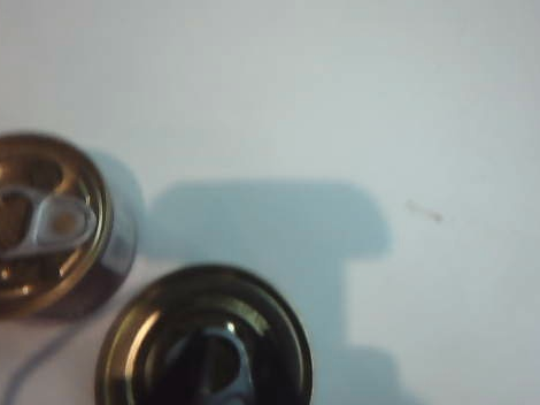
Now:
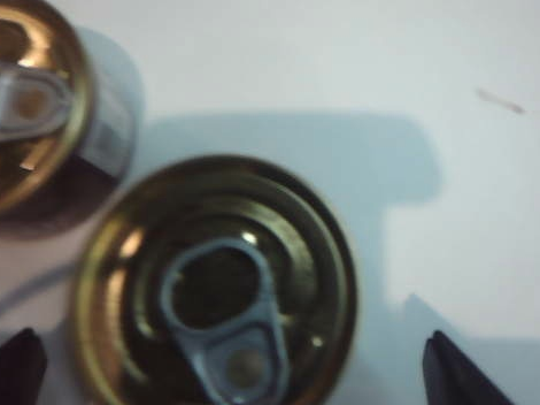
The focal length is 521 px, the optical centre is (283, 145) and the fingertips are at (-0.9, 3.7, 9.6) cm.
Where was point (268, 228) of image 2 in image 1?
[246, 320]
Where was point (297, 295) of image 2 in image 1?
[267, 370]
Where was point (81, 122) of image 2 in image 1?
[101, 238]
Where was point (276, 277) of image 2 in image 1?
[251, 358]
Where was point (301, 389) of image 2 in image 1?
out of view
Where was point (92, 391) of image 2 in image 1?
out of view
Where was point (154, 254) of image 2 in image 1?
[158, 341]
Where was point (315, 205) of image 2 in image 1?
[280, 302]
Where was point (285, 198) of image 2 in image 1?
[259, 297]
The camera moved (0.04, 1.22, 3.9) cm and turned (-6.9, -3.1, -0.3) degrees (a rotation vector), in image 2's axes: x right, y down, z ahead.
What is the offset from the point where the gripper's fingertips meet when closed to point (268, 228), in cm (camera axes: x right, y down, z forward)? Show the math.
In image 1: (246, 320)
Lens distortion: small
With the camera's turn undone = (246, 320) rotated by (6.9, 3.1, 0.3) degrees = (274, 252)
Disparity in y = 252 - 228 = 24 px
Pixels from centre = 252 - 145 = 107 px
Depth = (focal length * move down - pixels from centre * move ahead) / disparity = (521 * 1.22 - 107 * 3.9) / 24 = (635.62 - 417.3) / 24 = 218.32 / 24 = 9.1 cm
Right of the camera = (x - centre x) * depth / focal length = (268 - 283) * 9.1 / 521 = -0.3 cm
Down from the camera = (y - centre y) * depth / focal length = (228 - 145) * 9.1 / 521 = 1.4 cm
From the fingertips = (right, down, depth) - fingertips = (-0.3, 1.4, 9.1) - (-0.9, 3.7, 9.6) = (0.6, -2.3, -0.5) cm
Is that point where the fingertips would close? no
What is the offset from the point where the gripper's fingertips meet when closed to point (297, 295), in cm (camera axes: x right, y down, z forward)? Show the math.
In image 1: (267, 370)
Lens distortion: small
With the camera's turn undone = (267, 370) rotated by (6.9, 3.1, 0.3) degrees = (294, 299)
Disparity in y = 299 - 295 = 4 px, too small to triangulate
Depth by eye ≈ 9.6 cm
Right of the camera = (x - centre x) * depth / focal length = (297 - 283) * 9.6 / 521 = 0.3 cm
Down from the camera = (y - centre y) * depth / focal length = (295 - 145) * 9.6 / 521 = 2.8 cm
From the fingertips = (right, down, depth) - fingertips = (0.3, 2.8, 9.6) - (-0.9, 3.7, 9.6) = (1.2, -0.9, 0.0) cm
Is that point where the fingertips would close? maybe
